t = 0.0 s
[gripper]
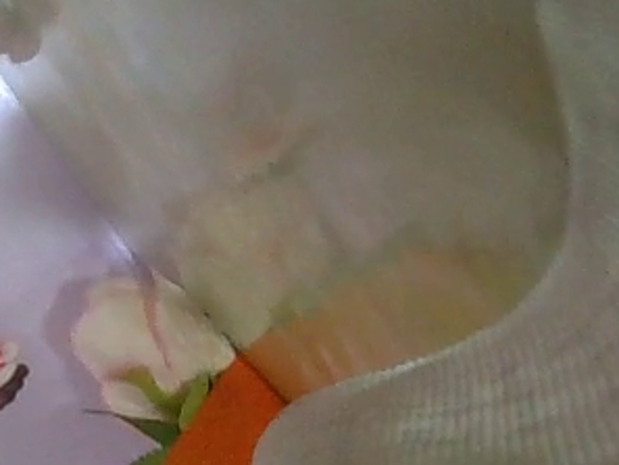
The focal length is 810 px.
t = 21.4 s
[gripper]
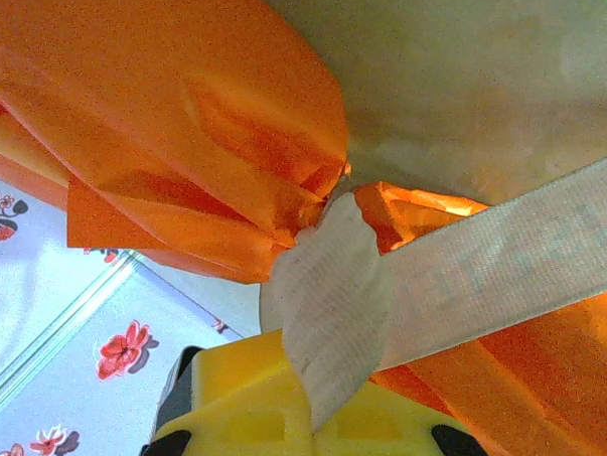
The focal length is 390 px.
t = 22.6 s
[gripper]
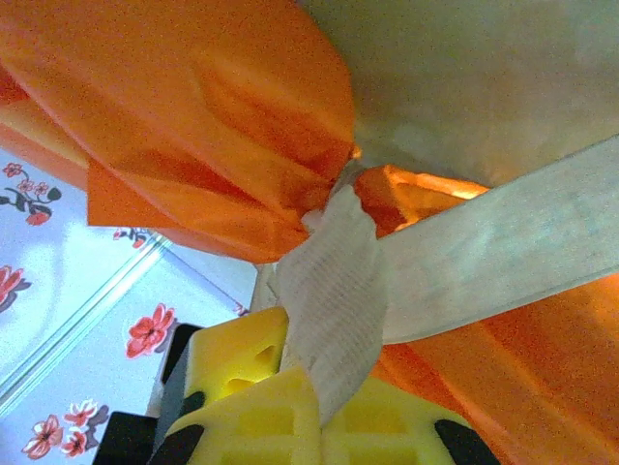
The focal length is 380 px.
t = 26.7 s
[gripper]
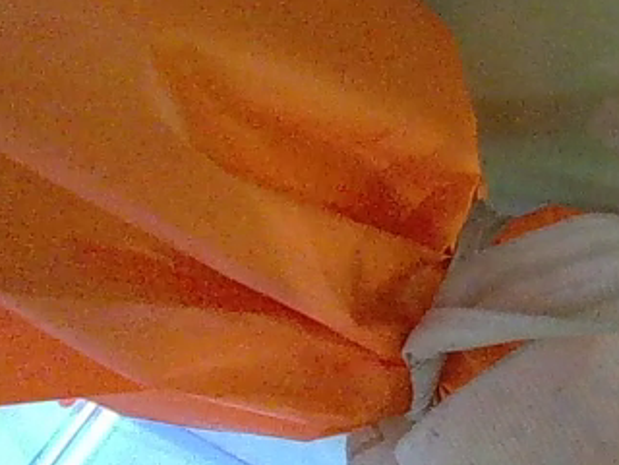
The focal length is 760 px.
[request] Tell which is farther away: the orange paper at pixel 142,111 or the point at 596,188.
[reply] point at 596,188
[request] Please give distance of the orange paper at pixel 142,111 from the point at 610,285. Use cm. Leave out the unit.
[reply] 5.8
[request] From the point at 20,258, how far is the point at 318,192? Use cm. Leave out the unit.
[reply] 3.7
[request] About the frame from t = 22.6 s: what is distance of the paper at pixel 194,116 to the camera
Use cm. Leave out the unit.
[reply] 9.7
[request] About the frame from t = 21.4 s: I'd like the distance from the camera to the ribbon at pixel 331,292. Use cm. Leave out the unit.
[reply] 7.7
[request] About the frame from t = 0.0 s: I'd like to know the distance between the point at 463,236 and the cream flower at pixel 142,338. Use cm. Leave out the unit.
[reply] 23.7
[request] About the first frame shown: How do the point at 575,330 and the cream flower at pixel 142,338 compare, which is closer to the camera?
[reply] point at 575,330
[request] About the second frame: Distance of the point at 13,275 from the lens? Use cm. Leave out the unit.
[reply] 58.3
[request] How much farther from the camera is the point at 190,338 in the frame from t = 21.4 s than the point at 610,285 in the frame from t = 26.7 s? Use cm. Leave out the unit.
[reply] 66.4
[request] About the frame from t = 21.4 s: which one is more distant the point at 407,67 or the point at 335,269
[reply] point at 407,67
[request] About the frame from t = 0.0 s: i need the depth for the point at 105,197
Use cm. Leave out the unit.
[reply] 32.9
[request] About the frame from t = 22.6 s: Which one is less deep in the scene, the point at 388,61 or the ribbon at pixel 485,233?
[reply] ribbon at pixel 485,233
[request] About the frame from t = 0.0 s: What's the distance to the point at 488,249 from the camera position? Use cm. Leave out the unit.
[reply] 9.1
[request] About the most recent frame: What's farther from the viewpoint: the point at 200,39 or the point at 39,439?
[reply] point at 39,439
